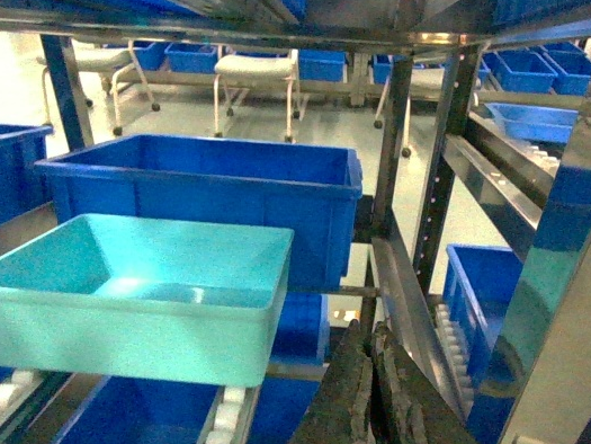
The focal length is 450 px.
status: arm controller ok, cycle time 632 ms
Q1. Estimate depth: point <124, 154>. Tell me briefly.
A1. That's 36.7 inches.

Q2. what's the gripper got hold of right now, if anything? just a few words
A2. nothing that i can see

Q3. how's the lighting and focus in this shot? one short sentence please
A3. it's fairly bright, but the picture looks a bit soft.

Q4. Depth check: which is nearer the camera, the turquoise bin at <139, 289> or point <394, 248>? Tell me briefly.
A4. the turquoise bin at <139, 289>

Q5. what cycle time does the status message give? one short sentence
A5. the cycle time is 632 ms.

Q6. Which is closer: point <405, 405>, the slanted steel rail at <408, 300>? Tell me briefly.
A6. Should be point <405, 405>.

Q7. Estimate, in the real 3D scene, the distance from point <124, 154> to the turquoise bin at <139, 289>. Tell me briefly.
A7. Roughly 14.2 inches.

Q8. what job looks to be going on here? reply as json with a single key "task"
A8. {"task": "handling plastic bins on roller racks"}

